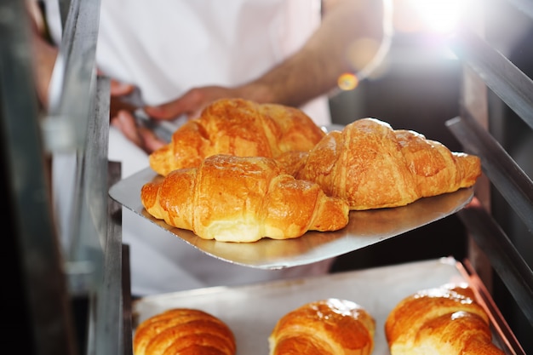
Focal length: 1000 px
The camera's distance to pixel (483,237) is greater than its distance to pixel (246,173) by 16.9 cm.
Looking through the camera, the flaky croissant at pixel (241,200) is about 71.8 cm away.
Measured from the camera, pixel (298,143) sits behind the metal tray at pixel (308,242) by 13.1 cm.
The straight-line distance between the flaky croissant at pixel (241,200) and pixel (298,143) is 14.9 cm.
